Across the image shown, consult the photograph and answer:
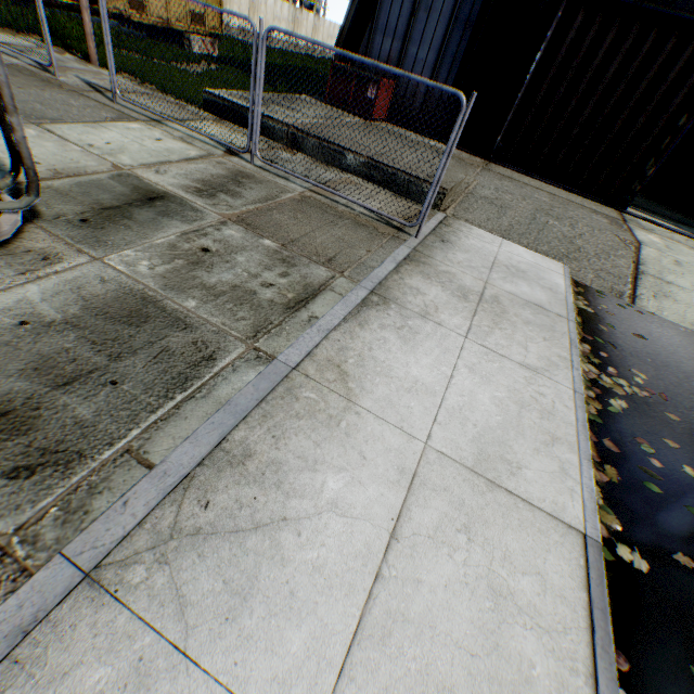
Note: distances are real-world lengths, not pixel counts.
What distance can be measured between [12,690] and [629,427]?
5447mm

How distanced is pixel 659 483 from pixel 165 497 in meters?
4.57

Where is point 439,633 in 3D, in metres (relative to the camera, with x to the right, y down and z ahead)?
(0.52, 1.61, 1.95)

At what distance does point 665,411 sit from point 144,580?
5919 millimetres

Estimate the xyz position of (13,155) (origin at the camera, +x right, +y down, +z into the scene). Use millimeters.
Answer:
(-3483, -1999, 3625)

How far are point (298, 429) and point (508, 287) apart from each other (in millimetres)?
4580

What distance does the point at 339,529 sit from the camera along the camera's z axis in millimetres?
2229

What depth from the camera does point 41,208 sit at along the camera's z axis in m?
4.04

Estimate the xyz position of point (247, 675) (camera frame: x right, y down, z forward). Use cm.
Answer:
(-47, 155, 164)

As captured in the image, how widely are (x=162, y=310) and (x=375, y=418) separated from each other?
224 centimetres

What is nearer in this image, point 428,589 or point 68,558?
point 68,558

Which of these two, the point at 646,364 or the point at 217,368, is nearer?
the point at 217,368

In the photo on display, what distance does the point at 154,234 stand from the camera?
13.9 ft

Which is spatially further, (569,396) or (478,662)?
(569,396)

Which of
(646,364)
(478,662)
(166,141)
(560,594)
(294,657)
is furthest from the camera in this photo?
(166,141)

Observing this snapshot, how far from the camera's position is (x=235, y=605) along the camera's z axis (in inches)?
71.5

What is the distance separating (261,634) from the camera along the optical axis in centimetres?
176

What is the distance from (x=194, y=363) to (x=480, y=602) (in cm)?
266

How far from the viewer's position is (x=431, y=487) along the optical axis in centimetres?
262

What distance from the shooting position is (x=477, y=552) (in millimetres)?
2344

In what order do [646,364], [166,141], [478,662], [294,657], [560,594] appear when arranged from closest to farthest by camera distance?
[294,657] → [478,662] → [560,594] → [646,364] → [166,141]

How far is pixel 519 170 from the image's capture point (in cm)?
1182

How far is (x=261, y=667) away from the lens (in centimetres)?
167
